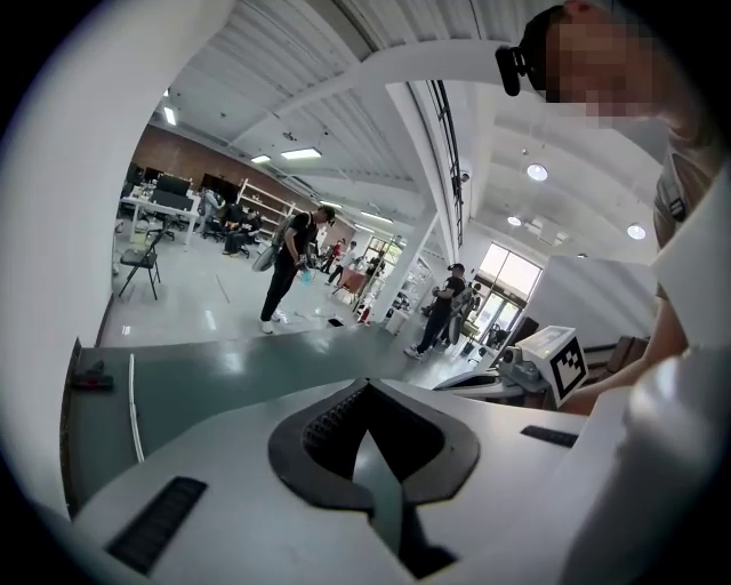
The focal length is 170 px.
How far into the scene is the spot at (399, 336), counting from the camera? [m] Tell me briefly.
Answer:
The depth is 3.16 m.
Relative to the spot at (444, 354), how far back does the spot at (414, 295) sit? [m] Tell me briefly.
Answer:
I'd say 1.27 m.
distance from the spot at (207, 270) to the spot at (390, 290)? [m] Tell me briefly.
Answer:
Best guess: 3.39 m.
